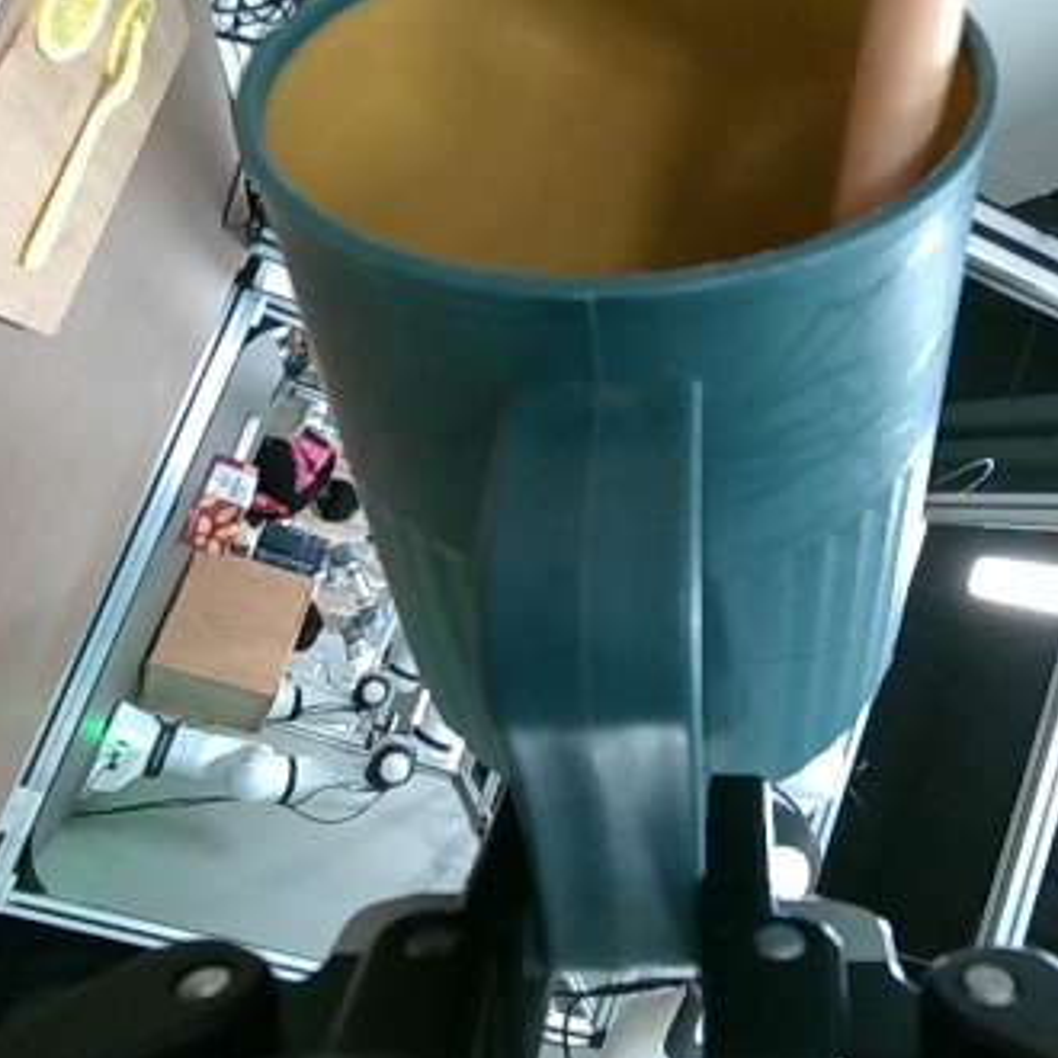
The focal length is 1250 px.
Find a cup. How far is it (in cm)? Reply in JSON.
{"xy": [633, 389], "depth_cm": 10.7}
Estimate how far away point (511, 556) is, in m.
0.097
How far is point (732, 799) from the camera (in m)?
0.151
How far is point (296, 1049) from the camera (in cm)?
10.6
